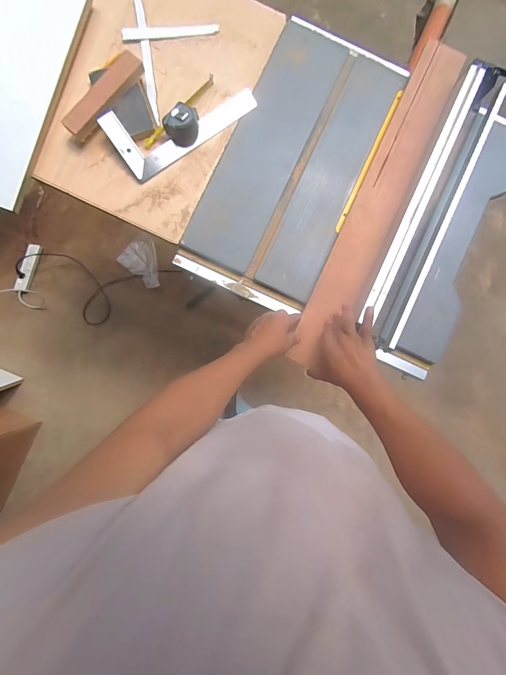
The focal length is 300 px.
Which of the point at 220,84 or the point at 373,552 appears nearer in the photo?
the point at 373,552

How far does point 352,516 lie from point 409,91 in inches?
32.74

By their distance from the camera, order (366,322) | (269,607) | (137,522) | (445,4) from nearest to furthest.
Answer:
(269,607)
(137,522)
(366,322)
(445,4)

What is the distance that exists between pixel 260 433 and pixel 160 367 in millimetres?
1178

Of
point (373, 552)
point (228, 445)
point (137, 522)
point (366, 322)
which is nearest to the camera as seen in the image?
point (137, 522)

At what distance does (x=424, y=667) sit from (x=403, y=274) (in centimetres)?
63.5

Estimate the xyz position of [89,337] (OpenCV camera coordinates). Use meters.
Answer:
(-0.773, -0.001, 1.433)

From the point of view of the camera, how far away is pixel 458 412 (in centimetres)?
157.5

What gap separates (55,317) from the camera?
140.4cm

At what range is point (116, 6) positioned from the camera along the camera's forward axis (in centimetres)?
65.1

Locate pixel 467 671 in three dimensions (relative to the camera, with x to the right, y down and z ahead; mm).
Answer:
(119, 185, 168)

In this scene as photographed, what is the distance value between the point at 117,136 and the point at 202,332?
3.075ft

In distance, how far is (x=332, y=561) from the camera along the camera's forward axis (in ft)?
0.702

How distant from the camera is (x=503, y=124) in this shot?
0.607 m

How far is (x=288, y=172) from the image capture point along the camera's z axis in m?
0.656

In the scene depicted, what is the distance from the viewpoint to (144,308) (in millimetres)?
1477

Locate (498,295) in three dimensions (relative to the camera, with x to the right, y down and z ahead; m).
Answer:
(1.267, -0.218, 1.561)

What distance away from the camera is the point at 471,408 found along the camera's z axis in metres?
1.555

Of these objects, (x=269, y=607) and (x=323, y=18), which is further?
(x=323, y=18)

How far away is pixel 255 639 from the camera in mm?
154

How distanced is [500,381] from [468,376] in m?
0.165

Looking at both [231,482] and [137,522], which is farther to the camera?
[231,482]

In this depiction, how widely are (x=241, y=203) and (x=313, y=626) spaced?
666 millimetres
